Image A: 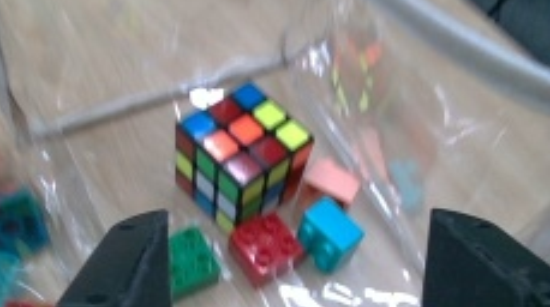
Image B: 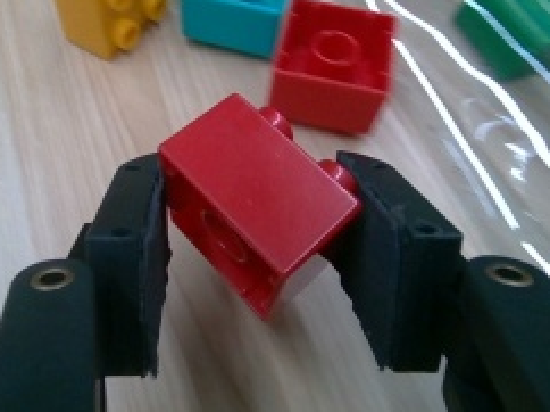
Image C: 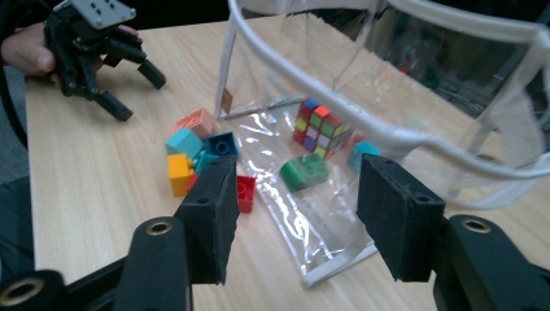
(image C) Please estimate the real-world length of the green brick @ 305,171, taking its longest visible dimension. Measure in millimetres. Estimated 53mm.
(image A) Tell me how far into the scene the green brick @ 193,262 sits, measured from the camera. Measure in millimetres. Estimated at 281mm.
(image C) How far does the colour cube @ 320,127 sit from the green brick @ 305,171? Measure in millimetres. roughly 57mm
